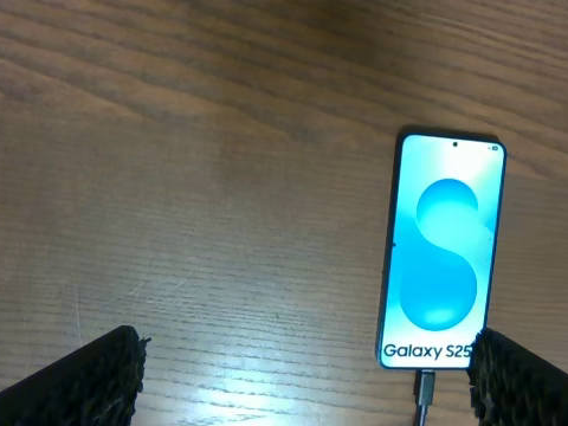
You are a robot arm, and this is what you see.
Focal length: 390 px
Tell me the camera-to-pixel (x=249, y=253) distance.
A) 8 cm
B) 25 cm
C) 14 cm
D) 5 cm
B

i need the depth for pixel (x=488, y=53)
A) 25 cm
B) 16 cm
A

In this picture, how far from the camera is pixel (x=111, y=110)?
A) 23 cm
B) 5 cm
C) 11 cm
A

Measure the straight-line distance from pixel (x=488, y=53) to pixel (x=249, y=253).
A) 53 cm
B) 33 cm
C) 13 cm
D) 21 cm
D

